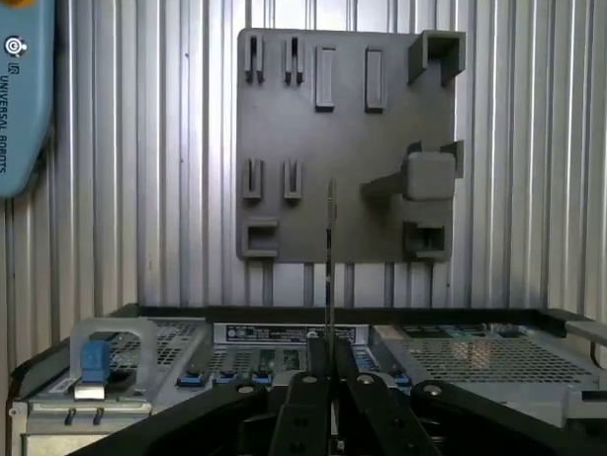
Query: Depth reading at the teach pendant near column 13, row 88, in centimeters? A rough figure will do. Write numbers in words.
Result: Thirty-one centimetres
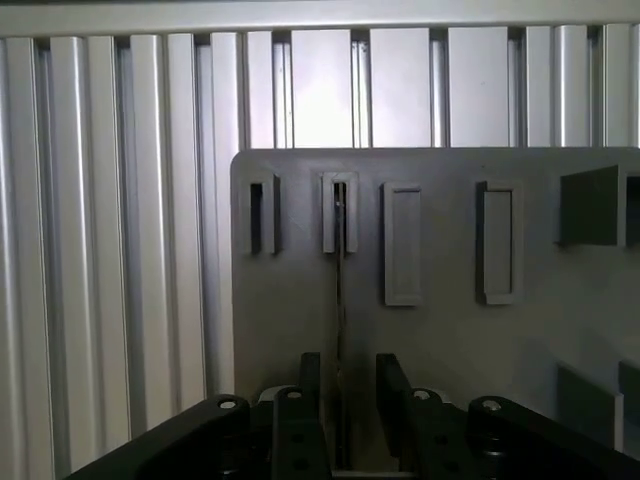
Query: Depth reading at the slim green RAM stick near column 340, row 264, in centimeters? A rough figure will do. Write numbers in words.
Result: Nineteen centimetres
